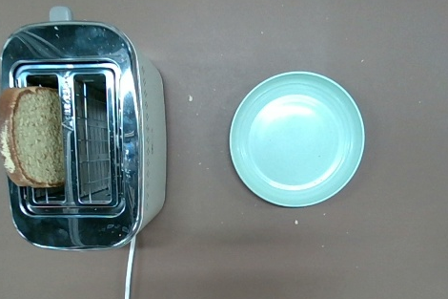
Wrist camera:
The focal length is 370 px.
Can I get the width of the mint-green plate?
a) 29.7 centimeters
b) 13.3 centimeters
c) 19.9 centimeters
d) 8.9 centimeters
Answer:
c
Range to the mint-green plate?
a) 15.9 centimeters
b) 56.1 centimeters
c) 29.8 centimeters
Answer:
b
